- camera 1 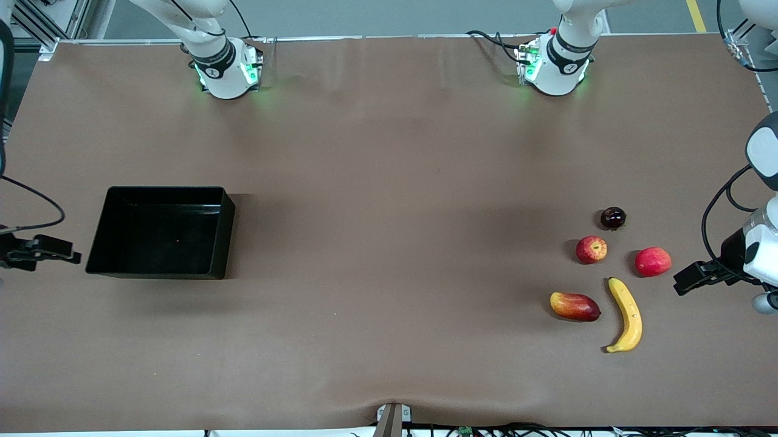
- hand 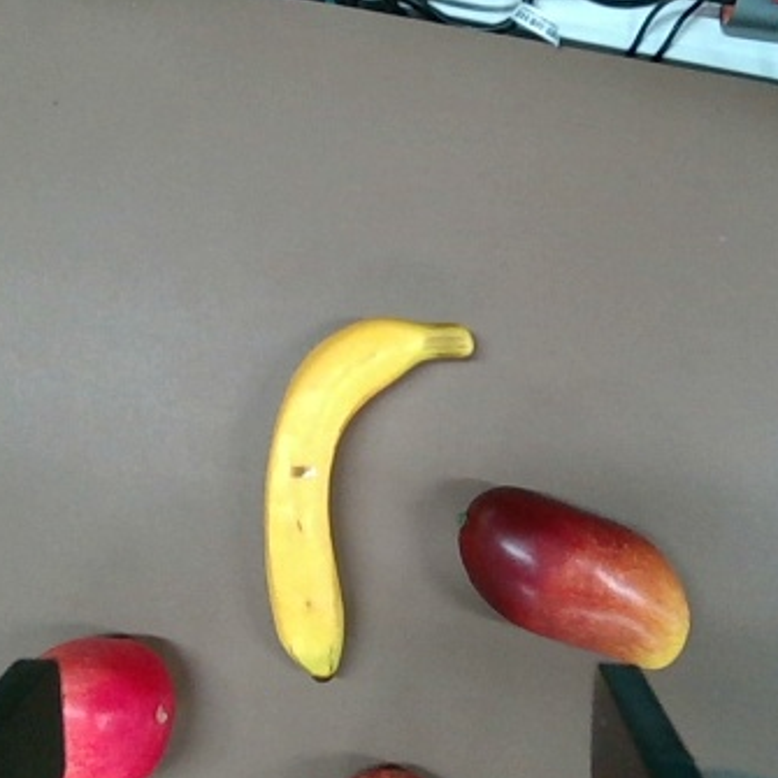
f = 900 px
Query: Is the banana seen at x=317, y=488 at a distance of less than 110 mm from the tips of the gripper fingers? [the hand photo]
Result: nope
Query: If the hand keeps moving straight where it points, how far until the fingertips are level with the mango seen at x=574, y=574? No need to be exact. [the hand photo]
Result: approx. 251 mm
